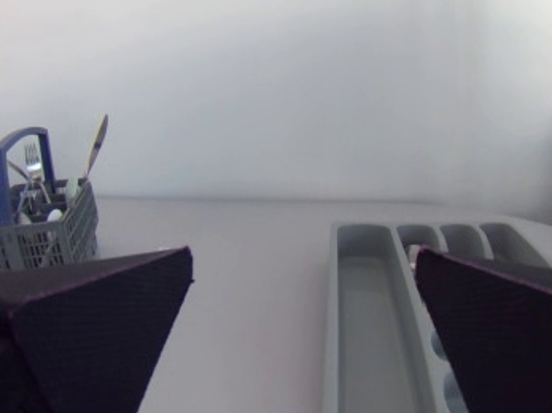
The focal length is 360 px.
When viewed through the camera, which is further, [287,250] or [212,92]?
[212,92]

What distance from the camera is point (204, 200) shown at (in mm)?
821

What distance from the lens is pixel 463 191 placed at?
30.92 inches

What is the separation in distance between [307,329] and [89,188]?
0.399 meters

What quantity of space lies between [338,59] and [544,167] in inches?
23.88

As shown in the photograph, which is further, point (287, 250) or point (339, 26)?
point (339, 26)

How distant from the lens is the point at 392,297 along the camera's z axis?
415mm

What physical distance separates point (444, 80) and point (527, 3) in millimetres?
320

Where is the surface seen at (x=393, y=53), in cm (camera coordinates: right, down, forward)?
(25.3, -33.0, 70.2)

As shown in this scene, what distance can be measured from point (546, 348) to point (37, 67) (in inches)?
42.82

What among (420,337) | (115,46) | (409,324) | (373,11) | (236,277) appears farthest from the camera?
(115,46)

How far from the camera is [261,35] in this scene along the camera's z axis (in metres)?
0.717

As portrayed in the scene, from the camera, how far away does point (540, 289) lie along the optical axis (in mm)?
48

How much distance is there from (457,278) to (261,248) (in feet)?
1.670

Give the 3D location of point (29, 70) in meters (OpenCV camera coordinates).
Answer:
(-0.698, -0.348, 0.783)

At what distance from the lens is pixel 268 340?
364 millimetres

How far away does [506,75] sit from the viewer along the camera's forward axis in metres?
0.685

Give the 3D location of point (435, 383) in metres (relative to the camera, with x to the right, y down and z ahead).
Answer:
(0.117, 0.141, 0.235)

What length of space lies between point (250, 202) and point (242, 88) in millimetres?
252

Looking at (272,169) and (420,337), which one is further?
(272,169)

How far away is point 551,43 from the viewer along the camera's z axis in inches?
25.15

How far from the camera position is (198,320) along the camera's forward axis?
39.7cm

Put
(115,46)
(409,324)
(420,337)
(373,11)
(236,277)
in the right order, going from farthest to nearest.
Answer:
(115,46)
(373,11)
(236,277)
(409,324)
(420,337)
